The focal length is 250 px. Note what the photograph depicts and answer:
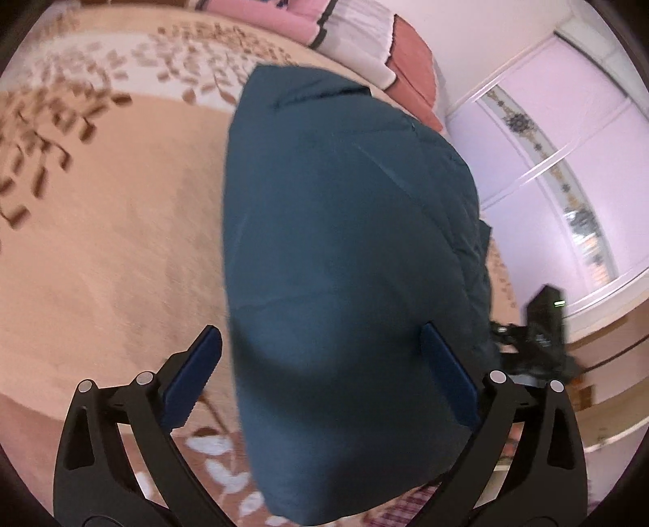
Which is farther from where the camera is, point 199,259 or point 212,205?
point 212,205

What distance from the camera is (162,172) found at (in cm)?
17.8

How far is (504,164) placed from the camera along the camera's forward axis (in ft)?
4.055

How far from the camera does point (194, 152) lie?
20.6cm

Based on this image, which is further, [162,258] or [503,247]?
[503,247]

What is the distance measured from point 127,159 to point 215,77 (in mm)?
216

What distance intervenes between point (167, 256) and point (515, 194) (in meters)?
1.747

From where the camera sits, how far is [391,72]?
728 millimetres

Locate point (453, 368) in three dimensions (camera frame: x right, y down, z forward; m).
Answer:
(0.050, 0.041, 0.077)

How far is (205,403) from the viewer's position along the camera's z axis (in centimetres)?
13.3

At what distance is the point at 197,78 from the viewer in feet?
0.824

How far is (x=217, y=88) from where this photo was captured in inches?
10.39

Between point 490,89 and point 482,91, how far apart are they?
8.7 centimetres

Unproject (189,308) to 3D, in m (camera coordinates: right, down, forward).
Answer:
(-0.092, 0.035, 0.155)

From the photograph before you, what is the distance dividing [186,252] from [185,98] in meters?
0.213

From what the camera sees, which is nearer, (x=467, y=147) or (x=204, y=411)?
(x=204, y=411)

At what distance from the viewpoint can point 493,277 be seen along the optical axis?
592 mm

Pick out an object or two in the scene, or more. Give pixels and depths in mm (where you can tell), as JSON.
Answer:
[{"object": "white wardrobe", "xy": [568, 142]}, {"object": "beige carpet", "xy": [121, 243], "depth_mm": 139}, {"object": "dark teal padded jacket", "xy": [348, 251]}]
